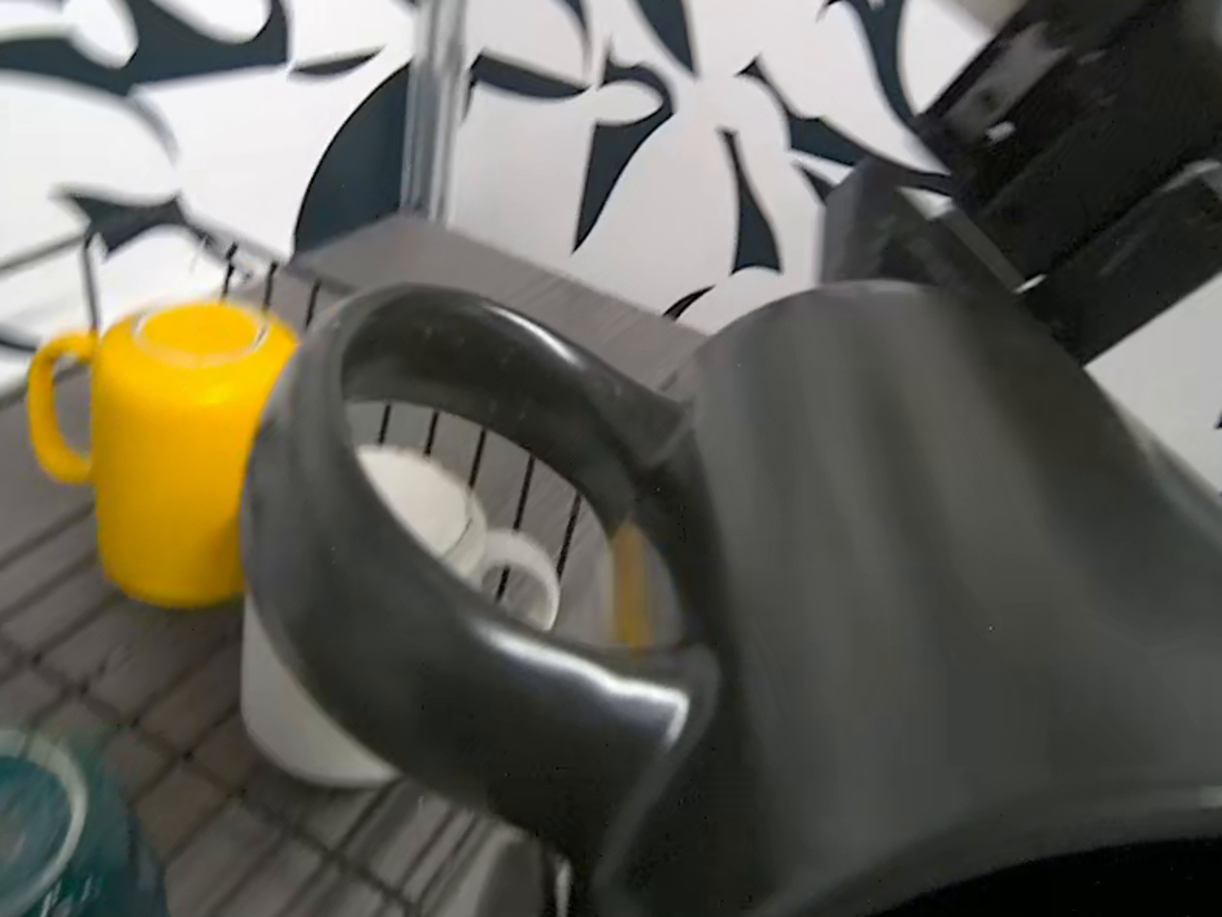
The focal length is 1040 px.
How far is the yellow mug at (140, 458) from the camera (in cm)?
41.7
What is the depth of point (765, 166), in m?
0.786
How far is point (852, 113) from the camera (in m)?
0.739
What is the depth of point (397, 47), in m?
0.861
